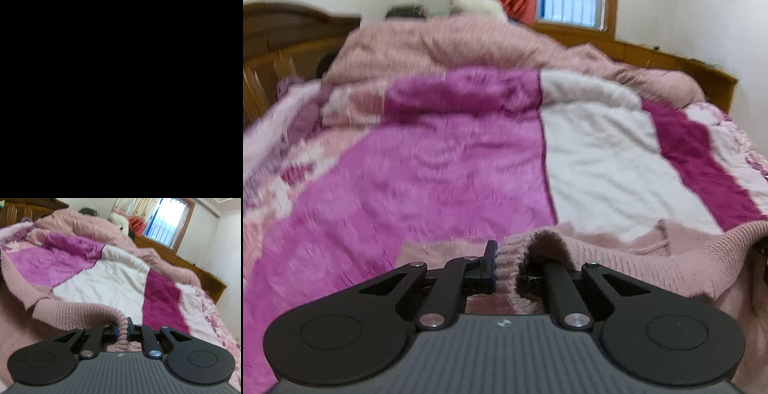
Q1. Let me know how far beyond the dusty-pink knit sweater at x=69, y=311 the surface at x=200, y=313 sits along the viewing direction. No need to be exact. Use a full sentence.
A1. The surface at x=200, y=313 is farther from the camera than the dusty-pink knit sweater at x=69, y=311 by 37 cm.

Q2. What's nearer the camera in this picture, the surface at x=152, y=343 or the surface at x=118, y=234? Use a full sentence.
A2. Of the surface at x=152, y=343 and the surface at x=118, y=234, the one in front from the camera's view is the surface at x=152, y=343.

Q3. how far between the surface at x=118, y=234 and the dusty-pink knit sweater at x=69, y=311
No need to be exact. Use a full sentence.
A3. The dusty-pink knit sweater at x=69, y=311 lies at a distance from the surface at x=118, y=234 of about 90 cm.

Q4. Could you estimate how far the surface at x=195, y=346 is from the camera? No need to be exact. Use a full sentence.
A4. The photo places the surface at x=195, y=346 at a depth of 6 cm.

Q5. What's the camera depth reading for the surface at x=216, y=251? No need to be exact. Use a full sentence.
A5. The camera is separated from the surface at x=216, y=251 by 181 cm.

